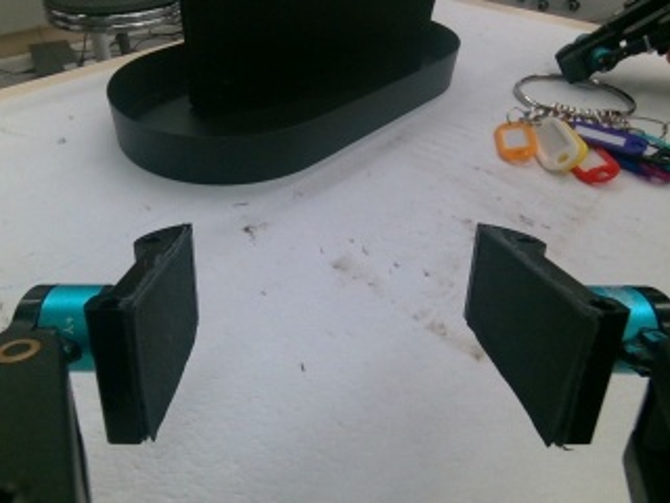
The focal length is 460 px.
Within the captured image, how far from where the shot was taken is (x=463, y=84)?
1.267ft

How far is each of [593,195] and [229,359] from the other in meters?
0.226

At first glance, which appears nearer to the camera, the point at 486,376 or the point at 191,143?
the point at 486,376

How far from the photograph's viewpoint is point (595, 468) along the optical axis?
0.154 meters

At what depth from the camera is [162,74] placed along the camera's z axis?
32.7 centimetres

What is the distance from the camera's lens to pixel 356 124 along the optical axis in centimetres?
29.2

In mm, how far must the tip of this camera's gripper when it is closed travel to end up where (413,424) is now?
75

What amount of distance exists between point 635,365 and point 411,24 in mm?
329

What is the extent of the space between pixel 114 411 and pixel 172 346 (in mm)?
19

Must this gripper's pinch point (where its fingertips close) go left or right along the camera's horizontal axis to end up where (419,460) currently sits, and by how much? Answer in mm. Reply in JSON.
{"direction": "right", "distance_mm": 28}

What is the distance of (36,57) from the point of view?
1.771m

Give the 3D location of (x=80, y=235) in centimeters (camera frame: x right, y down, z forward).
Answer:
(-12.7, -0.8, 21.5)

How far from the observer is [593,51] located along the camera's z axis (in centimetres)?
38.0

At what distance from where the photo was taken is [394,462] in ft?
0.489

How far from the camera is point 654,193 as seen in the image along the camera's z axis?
27.9 cm

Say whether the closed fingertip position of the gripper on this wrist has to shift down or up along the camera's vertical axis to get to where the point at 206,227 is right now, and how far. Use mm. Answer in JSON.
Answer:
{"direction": "up", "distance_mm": 20}

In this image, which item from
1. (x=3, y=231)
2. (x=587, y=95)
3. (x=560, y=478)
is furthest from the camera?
(x=587, y=95)

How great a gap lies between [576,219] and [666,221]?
49 millimetres

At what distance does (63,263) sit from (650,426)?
0.217 m

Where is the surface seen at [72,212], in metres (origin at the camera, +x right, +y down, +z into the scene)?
(-0.139, -0.021, 0.228)

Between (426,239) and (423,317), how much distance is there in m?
0.051

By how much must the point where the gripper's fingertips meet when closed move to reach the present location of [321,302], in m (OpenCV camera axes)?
(-0.005, 0.015, 0.082)

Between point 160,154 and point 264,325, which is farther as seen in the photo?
point 160,154

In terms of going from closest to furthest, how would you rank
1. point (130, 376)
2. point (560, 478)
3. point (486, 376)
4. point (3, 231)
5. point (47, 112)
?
point (130, 376) → point (560, 478) → point (486, 376) → point (3, 231) → point (47, 112)

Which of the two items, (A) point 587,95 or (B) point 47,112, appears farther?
(A) point 587,95

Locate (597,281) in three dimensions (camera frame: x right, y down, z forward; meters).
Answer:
(0.120, 0.014, 0.219)

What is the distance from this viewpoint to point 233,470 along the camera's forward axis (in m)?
0.142
